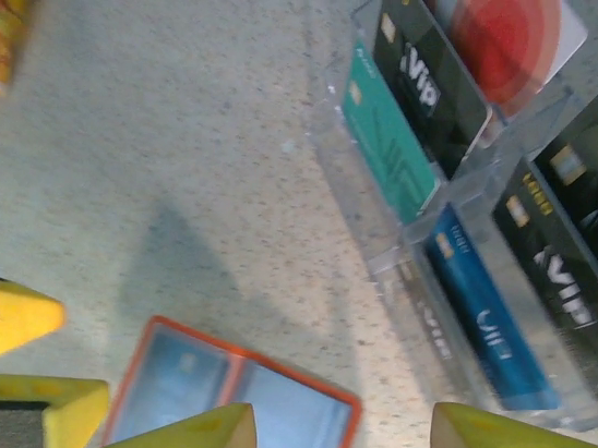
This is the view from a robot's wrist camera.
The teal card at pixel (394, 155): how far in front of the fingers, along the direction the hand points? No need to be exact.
14 centimeters along the approach axis.
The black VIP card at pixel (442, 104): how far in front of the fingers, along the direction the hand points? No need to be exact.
12 centimeters along the approach axis.
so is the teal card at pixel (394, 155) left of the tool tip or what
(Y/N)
N
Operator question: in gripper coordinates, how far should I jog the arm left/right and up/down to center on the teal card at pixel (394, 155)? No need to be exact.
The sideways and vertical offset from the gripper's axis to the teal card at pixel (394, 155) is 3 centimeters right and 3 centimeters up.
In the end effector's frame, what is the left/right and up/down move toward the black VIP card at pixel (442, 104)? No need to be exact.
To center the black VIP card at pixel (442, 104) on the tool axis, the gripper moves 4 centimeters right and 5 centimeters up.
